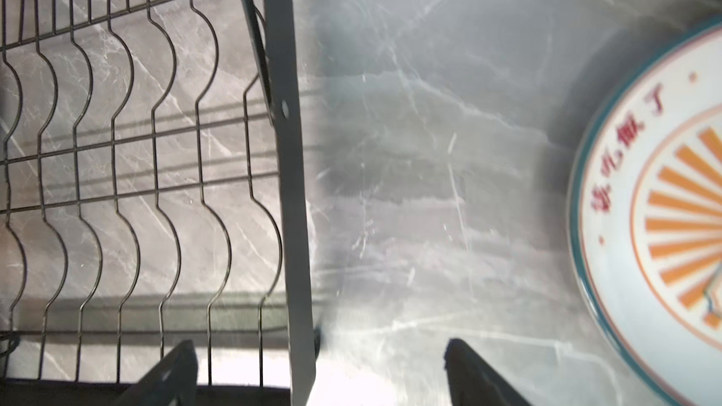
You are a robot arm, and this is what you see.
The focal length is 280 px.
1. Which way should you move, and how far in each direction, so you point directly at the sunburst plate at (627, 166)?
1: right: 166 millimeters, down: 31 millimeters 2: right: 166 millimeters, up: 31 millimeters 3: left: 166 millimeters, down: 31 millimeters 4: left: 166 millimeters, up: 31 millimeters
2
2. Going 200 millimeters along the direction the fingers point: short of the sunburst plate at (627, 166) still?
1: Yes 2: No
2
